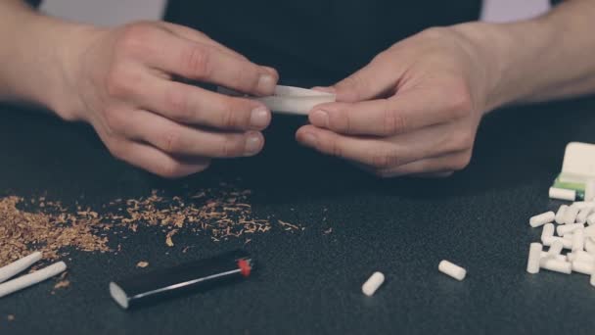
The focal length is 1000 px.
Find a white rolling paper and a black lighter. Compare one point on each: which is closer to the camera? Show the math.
White rolling paper: at (289, 99), depth ≈ 56.3 cm
Black lighter: at (181, 278), depth ≈ 50.6 cm
Comparison: 50.6 < 56.3
Closer to the camera: black lighter
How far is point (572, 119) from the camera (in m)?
0.717
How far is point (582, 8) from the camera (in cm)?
74.8
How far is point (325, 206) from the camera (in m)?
0.591
